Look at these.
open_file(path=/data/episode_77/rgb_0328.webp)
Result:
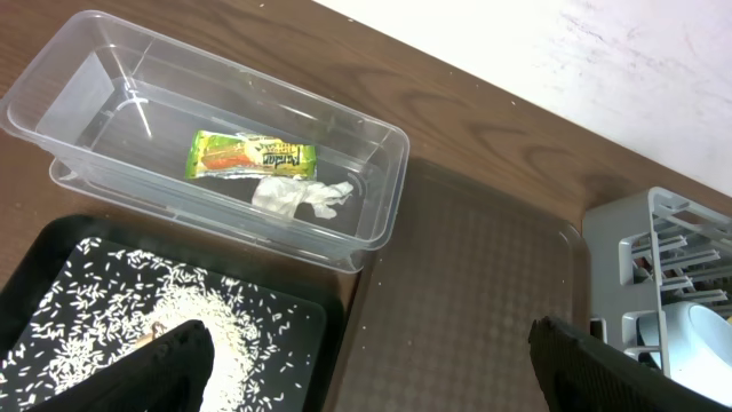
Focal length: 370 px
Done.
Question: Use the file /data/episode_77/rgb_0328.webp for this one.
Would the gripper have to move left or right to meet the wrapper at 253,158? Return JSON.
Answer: {"result": "left"}

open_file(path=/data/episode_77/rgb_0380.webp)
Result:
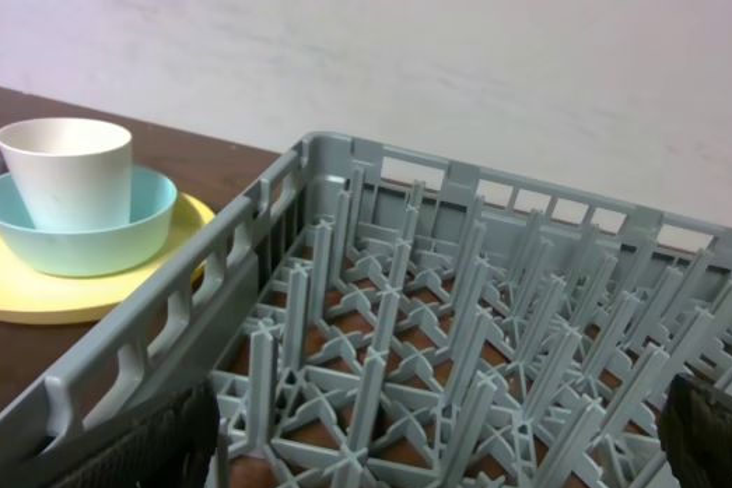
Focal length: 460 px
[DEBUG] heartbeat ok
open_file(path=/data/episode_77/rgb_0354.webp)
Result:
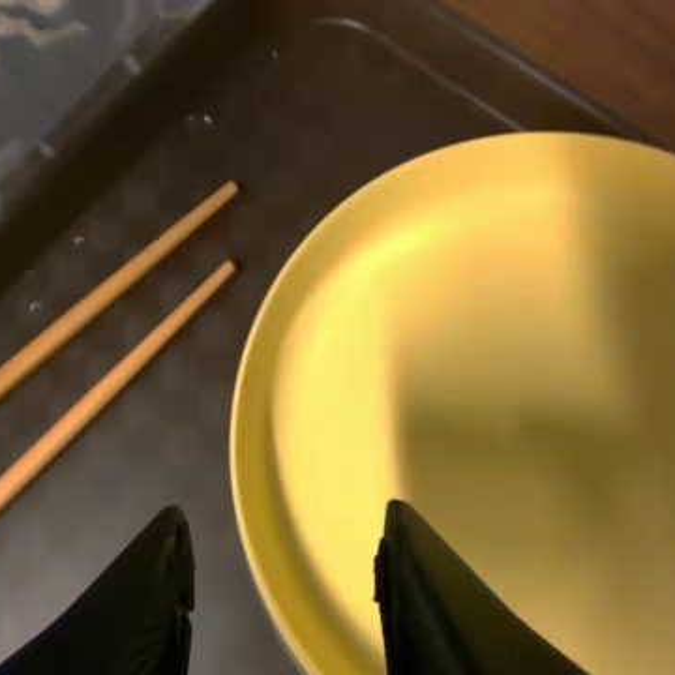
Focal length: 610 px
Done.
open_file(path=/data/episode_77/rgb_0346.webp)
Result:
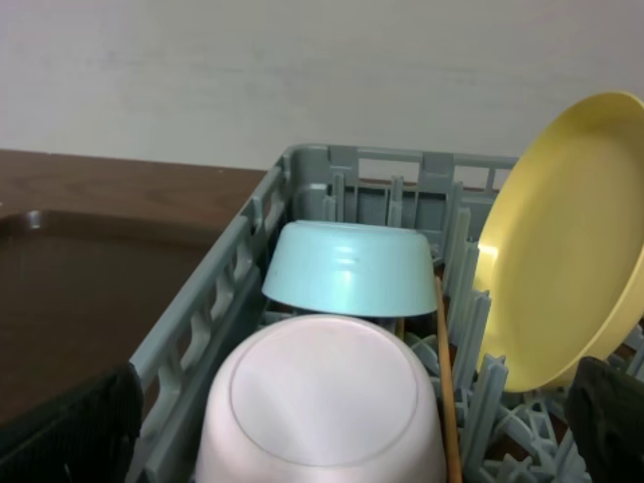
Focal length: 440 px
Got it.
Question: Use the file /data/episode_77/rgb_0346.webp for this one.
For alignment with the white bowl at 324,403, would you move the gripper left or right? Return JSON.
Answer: {"result": "left"}

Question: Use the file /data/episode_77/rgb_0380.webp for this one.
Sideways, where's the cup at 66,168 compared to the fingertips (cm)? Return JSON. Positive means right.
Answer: {"right_cm": -24.4}

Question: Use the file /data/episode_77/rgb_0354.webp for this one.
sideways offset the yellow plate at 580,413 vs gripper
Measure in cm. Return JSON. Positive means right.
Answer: {"right_cm": 9.3}

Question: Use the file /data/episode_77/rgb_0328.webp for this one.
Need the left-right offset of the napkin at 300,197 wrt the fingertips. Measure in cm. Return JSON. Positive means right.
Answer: {"right_cm": -7.4}

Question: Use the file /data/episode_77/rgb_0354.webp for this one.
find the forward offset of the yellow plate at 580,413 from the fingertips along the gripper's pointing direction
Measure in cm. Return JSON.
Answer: {"result_cm": 8.8}

